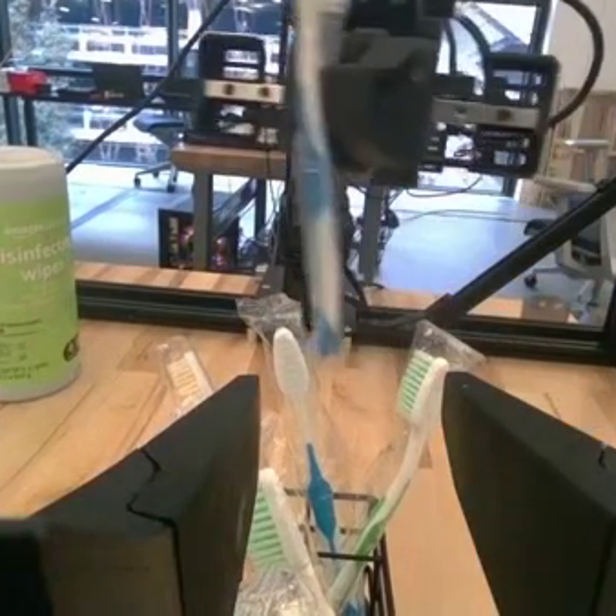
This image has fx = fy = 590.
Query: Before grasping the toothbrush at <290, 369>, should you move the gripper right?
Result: No
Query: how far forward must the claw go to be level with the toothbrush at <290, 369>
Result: 12.9 cm
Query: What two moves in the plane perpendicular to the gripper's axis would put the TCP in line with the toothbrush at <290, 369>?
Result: Left 1.6 cm, down 6.1 cm
